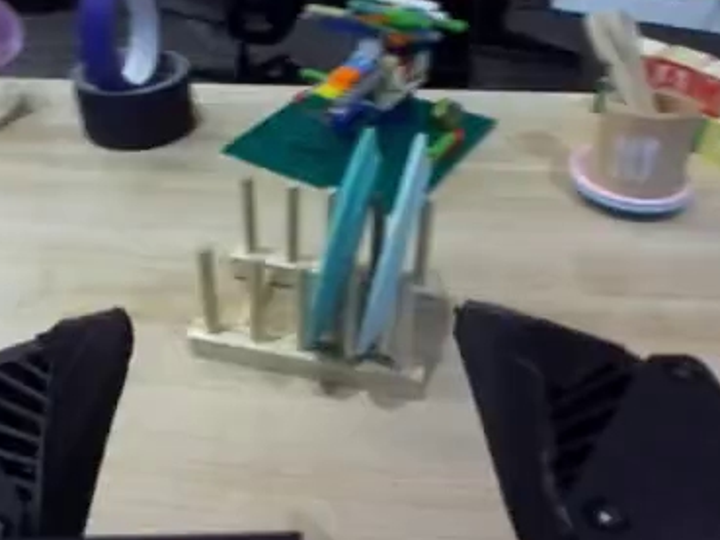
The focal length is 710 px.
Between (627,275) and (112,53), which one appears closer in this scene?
(627,275)

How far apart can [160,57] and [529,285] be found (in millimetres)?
350

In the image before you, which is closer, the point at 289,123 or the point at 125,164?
the point at 125,164

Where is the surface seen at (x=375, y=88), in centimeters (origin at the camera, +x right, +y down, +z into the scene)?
(1.1, -13.4, 52.9)

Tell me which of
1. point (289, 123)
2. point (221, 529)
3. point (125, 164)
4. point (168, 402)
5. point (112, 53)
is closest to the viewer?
point (221, 529)

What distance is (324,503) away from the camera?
32.2 cm

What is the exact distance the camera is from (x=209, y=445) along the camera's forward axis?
0.342 meters

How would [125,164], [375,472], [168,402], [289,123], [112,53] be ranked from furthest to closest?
[289,123]
[125,164]
[112,53]
[168,402]
[375,472]

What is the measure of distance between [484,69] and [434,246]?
2.362 m

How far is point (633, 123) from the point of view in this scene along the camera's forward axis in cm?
46.6

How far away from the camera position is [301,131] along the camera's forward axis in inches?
22.50

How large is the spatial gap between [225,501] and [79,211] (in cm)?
26.0

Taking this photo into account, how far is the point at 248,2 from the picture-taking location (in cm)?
185.9

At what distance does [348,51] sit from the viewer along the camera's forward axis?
2776mm

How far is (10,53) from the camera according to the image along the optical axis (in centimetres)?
58.3

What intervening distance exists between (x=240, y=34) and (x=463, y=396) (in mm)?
1725

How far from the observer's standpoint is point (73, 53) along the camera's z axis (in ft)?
9.090

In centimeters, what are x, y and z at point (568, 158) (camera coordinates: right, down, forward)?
(15.6, -8.4, 55.8)

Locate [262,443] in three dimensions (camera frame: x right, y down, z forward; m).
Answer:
(-0.048, 0.085, 0.345)

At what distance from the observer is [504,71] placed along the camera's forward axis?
2669 millimetres

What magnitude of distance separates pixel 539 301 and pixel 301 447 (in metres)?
0.174

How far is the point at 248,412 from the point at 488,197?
247 millimetres

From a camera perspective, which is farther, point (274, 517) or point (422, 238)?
point (422, 238)
